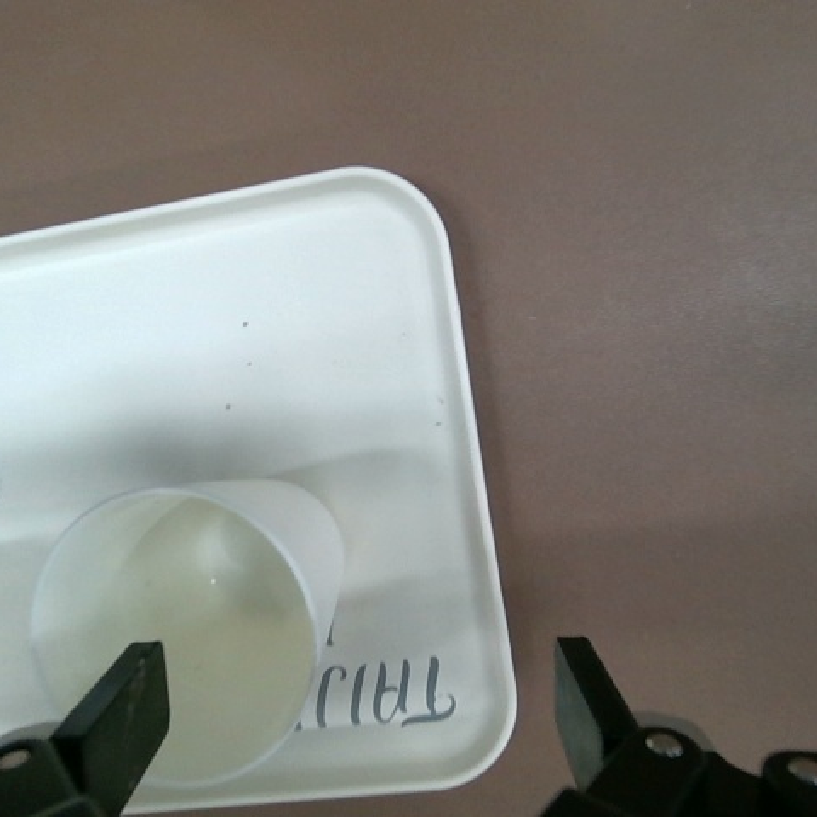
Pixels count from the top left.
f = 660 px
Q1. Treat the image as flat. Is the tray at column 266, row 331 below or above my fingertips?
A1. Above.

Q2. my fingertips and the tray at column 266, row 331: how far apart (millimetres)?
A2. Approximately 125 mm.

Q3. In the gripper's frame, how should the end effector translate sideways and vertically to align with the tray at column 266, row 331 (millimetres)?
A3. 39 mm to the left, then 80 mm up.

